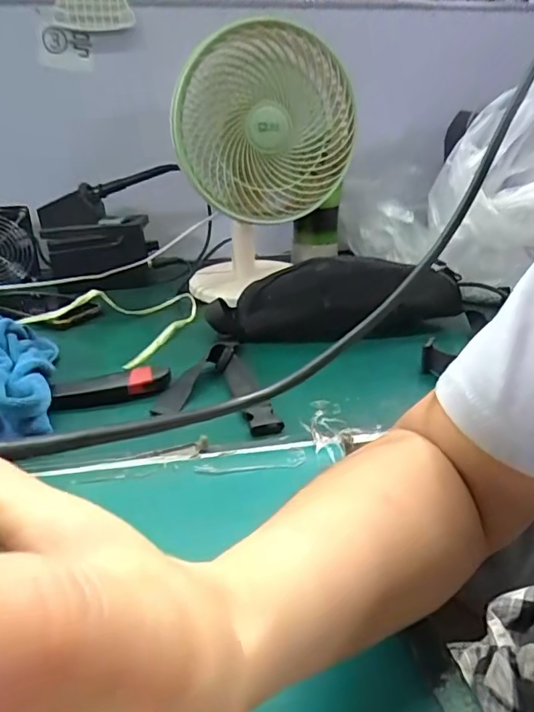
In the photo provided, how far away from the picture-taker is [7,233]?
0.84m

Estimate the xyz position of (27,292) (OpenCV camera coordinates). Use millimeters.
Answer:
(-369, -98, 812)

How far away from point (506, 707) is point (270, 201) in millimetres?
570

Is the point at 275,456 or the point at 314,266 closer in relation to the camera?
the point at 275,456

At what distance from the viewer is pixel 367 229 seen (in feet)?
2.89

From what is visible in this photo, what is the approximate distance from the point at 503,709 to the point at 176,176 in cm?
74.9

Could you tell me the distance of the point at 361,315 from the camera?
25.65 inches

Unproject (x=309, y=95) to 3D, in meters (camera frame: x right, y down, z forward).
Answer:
(0.053, -0.324, 0.654)

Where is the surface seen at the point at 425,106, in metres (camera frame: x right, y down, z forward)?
(0.271, -0.427, 0.900)

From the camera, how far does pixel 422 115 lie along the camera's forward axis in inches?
35.75

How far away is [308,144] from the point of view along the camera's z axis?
0.66 m

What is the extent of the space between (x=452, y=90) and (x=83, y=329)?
75.5 centimetres

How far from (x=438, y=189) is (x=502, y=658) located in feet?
1.97

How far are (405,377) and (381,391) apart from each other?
0.04 m

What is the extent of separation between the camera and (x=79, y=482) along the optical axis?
39.7 cm

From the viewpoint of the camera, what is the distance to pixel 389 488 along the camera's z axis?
9.29 inches

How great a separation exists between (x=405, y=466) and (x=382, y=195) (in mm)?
782

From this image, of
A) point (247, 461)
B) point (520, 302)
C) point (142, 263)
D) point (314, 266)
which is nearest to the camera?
point (520, 302)

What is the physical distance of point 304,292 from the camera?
62.7 centimetres

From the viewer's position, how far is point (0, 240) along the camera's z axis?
81.8 cm

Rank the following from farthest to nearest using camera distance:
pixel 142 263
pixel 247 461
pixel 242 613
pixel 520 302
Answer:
1. pixel 142 263
2. pixel 247 461
3. pixel 520 302
4. pixel 242 613

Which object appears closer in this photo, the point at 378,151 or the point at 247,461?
the point at 247,461

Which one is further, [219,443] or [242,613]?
[219,443]
